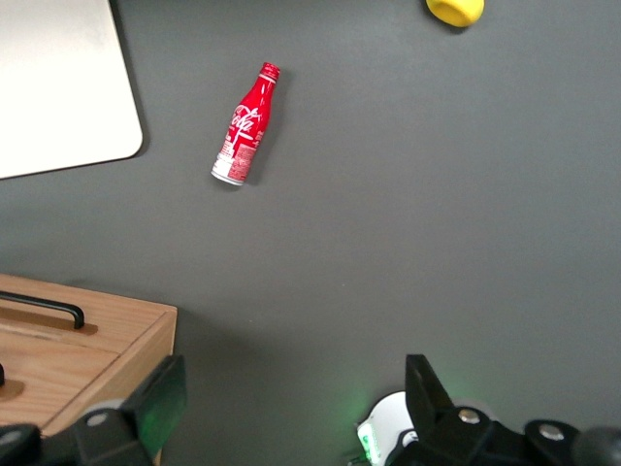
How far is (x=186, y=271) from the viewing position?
0.660 metres

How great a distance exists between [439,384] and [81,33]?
0.711 m

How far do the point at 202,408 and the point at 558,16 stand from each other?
0.915 metres

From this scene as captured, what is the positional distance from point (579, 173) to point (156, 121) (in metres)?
0.716

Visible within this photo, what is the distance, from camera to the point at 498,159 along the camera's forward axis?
0.626 meters

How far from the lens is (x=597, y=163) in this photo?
24.78 inches

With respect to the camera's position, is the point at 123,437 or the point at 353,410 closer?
the point at 123,437

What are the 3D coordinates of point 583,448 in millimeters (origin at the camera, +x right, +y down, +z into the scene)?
(61, 49, 84)

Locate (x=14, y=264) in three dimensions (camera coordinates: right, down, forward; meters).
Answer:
(-0.531, 0.055, 0.654)

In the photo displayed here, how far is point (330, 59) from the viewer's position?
592mm

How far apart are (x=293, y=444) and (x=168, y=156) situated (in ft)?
1.941

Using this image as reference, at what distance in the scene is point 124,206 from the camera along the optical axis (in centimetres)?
63.6

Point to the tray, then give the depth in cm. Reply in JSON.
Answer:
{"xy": [57, 88], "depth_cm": 59.4}

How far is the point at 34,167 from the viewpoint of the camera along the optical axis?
618 mm

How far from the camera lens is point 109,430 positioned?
9.2 cm

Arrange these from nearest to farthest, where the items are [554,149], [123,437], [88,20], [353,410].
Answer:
1. [123,437]
2. [88,20]
3. [554,149]
4. [353,410]

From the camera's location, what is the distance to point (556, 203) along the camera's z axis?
2.108 ft

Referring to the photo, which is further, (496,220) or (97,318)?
(496,220)
